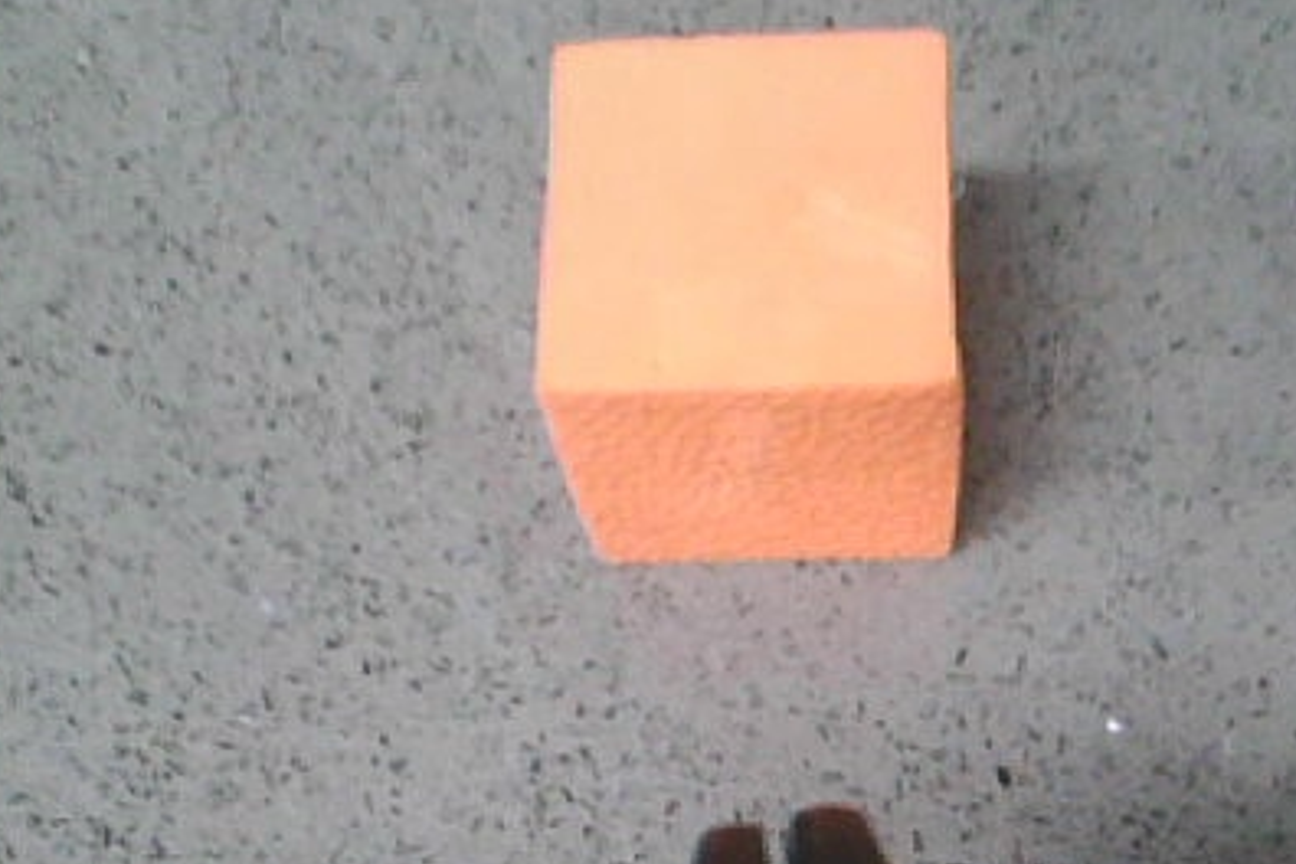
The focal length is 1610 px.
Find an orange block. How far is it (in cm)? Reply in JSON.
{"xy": [747, 378], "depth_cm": 21.9}
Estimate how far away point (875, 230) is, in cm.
22.8
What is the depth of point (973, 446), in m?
0.282
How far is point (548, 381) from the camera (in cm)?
22.0
